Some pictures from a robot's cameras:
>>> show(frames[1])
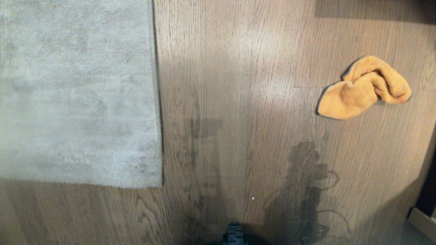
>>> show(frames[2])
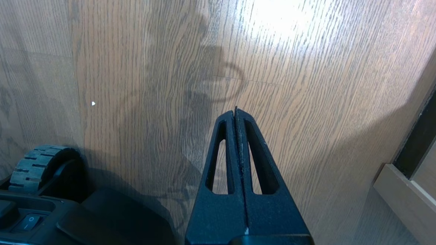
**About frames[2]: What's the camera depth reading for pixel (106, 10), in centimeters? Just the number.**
38.9

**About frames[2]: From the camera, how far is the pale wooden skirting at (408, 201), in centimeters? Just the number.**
40.1

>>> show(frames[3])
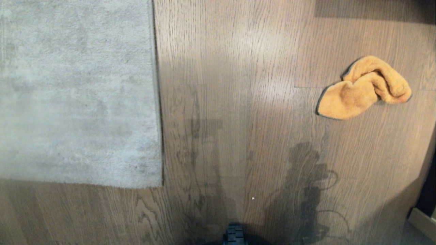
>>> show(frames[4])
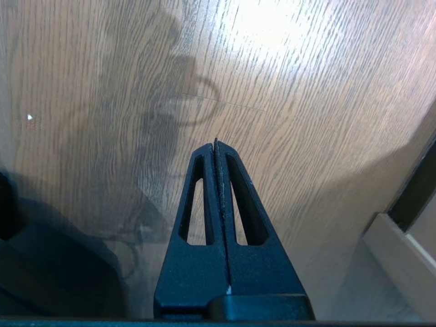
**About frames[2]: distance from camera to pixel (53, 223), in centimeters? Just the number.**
29.6

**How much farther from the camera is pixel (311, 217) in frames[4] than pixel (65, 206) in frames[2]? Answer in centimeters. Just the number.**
18.9

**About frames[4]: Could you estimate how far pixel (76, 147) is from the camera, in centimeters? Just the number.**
43.7

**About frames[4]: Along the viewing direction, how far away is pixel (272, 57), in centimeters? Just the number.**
39.9

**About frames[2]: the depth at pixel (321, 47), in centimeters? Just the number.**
39.7

